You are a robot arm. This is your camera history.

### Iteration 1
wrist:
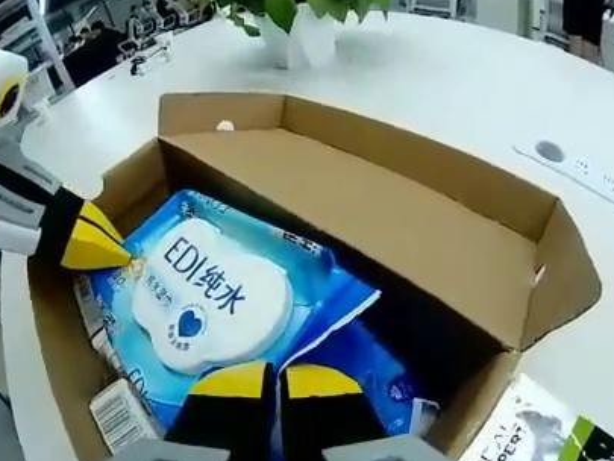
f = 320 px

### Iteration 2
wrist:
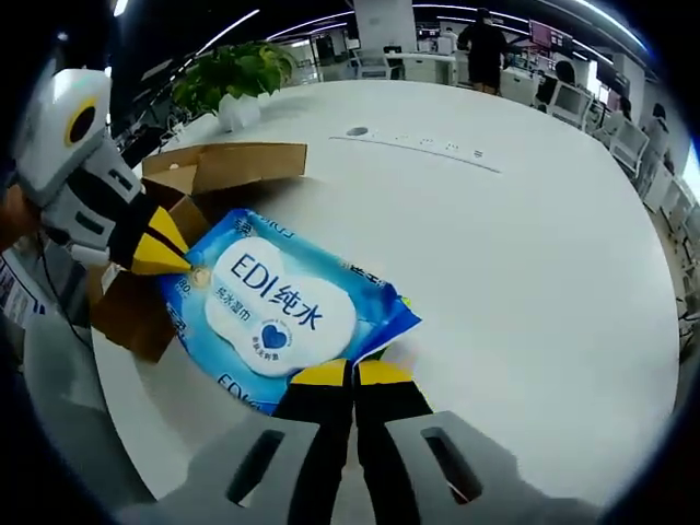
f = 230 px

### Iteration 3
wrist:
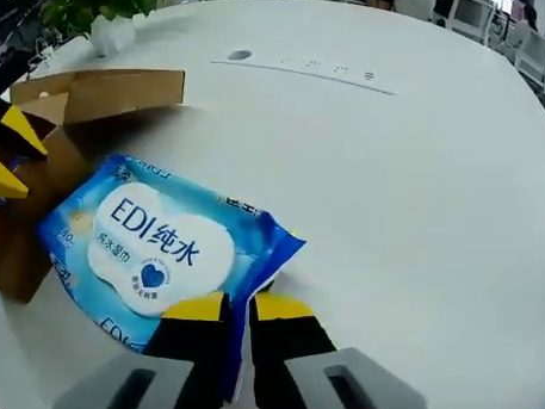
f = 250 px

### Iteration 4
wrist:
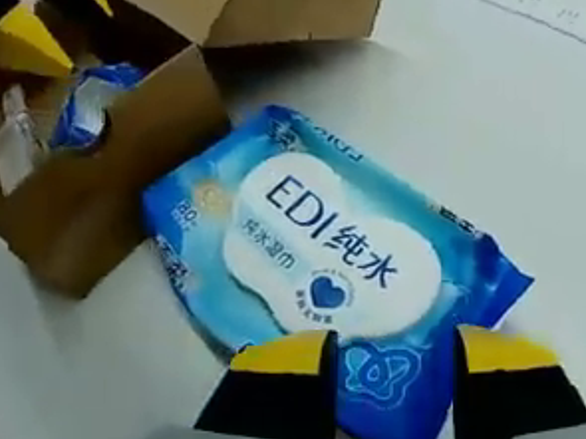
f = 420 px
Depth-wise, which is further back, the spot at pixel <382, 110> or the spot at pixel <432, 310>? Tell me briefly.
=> The farther one is the spot at pixel <382, 110>.
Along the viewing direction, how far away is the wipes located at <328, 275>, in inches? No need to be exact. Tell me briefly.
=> The depth is 7 inches.
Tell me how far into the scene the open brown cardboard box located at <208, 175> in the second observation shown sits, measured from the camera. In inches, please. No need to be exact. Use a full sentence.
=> The open brown cardboard box located at <208, 175> in the second observation shown sits about 6 inches away.
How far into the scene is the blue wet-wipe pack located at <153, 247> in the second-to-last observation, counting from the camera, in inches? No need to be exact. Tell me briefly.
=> About 5 inches from the camera.
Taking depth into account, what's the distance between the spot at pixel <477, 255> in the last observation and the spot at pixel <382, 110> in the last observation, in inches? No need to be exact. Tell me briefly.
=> They're about 6 inches apart.
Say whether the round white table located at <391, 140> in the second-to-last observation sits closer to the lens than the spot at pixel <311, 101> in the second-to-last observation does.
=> Yes.
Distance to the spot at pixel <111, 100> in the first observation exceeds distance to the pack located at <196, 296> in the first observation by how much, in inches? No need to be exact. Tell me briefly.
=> The gap is 22 inches.
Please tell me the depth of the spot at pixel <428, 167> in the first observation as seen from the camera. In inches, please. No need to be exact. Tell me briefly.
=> 10 inches, roughly.
